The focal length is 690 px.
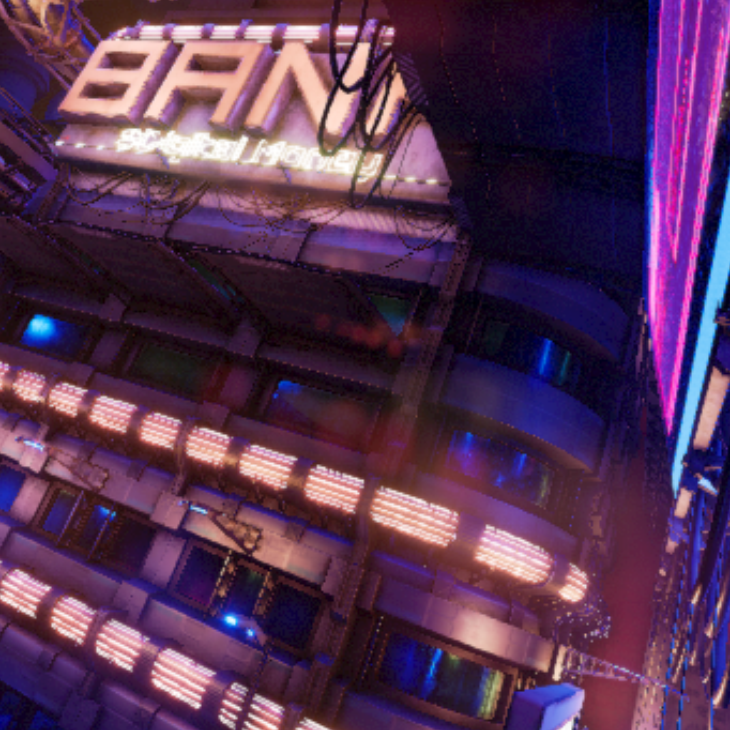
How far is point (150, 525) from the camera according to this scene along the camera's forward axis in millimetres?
18408

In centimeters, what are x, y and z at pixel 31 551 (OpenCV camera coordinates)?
(-880, 478, 1870)

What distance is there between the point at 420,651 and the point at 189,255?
12.3 m

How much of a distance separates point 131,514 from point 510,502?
32.5 feet

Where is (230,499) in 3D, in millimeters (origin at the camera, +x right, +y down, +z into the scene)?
(-3295, 3182, 17192)

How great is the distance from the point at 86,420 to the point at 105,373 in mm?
1993

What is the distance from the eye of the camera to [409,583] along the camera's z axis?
15.4 meters

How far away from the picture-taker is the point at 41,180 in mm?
31712

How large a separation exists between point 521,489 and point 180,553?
8.56m

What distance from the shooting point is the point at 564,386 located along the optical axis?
17774 mm

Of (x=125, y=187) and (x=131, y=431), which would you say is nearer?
(x=131, y=431)

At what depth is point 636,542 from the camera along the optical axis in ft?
118

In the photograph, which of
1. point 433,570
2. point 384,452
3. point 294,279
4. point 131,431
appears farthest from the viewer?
point 131,431

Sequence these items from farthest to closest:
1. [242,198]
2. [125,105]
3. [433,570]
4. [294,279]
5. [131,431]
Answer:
[125,105] → [242,198] → [131,431] → [433,570] → [294,279]

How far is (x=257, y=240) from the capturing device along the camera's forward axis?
19.6 meters

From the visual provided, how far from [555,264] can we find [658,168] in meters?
7.21

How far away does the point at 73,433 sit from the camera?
784 inches

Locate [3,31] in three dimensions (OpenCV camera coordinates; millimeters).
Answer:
(-34664, -32166, 62529)

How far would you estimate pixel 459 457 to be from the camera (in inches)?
659

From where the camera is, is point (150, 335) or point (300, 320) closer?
point (300, 320)

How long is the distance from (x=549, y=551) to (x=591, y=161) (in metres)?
8.56

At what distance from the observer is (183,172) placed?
21009 millimetres

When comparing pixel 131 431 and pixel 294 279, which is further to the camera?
pixel 131 431
